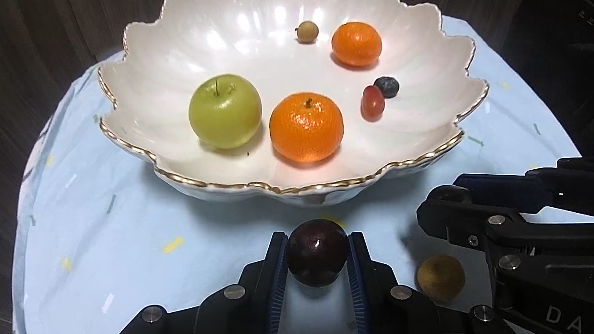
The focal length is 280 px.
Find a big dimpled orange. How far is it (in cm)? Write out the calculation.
Location: (307, 127)
Endpoints: (269, 134), (343, 122)
Size in the image = √((343 − 269)² + (134 − 122)²) = 75 px
Actual size ≈ 4.6 cm
Distance = focal length × actual size / size in the image = 280 × 4.6 / 75 = 17.2 cm
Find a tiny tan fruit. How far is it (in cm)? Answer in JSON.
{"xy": [307, 32], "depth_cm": 25.6}
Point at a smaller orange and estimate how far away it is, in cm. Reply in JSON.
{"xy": [357, 44], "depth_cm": 22.4}
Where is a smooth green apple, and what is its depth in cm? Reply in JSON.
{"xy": [224, 110], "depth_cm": 15.6}
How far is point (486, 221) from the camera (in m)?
0.092
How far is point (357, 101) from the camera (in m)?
0.221
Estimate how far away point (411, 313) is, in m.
0.068
